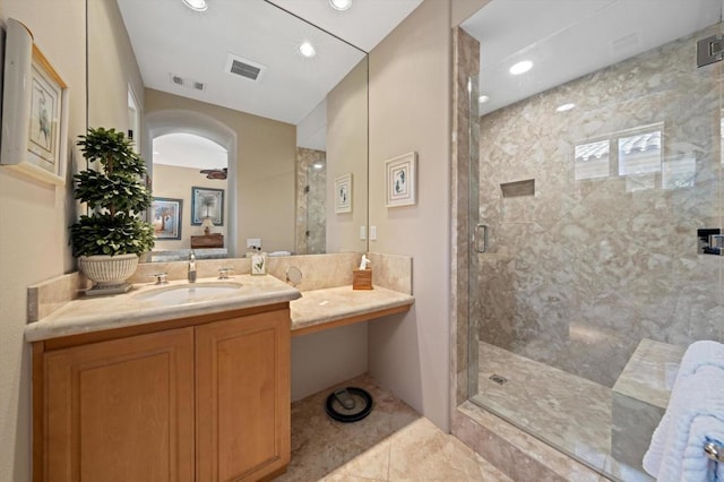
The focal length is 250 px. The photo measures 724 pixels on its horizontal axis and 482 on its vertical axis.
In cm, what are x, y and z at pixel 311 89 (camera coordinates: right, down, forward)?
(-39, -116, 195)

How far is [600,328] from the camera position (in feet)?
6.31

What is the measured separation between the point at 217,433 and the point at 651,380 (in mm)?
2021

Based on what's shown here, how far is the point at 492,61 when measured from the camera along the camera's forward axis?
1.86 m

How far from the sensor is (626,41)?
1.64m

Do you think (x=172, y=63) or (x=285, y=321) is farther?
(x=172, y=63)

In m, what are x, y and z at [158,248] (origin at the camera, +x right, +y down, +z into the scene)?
(-1.14, 0.04, 1.43)

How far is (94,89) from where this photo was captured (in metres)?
1.19

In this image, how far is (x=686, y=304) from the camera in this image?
1.53 meters

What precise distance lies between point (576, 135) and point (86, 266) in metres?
3.12

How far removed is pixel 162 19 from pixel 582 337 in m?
3.50

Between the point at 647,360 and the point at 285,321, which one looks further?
the point at 647,360

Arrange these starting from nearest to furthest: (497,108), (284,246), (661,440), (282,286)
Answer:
1. (661,440)
2. (282,286)
3. (284,246)
4. (497,108)

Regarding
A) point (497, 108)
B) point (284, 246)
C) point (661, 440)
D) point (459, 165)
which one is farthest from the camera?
point (497, 108)

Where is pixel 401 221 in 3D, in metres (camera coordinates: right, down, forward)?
(0.28, -0.14, 1.82)

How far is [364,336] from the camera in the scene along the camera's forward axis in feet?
7.11

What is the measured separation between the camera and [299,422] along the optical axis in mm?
1631

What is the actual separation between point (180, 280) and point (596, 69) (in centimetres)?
317

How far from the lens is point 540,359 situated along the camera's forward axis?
2199 millimetres

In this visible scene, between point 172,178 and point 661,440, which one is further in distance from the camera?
point 172,178

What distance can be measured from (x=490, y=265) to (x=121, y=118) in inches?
112

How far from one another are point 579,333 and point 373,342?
64.5 inches

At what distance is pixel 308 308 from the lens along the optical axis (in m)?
1.46
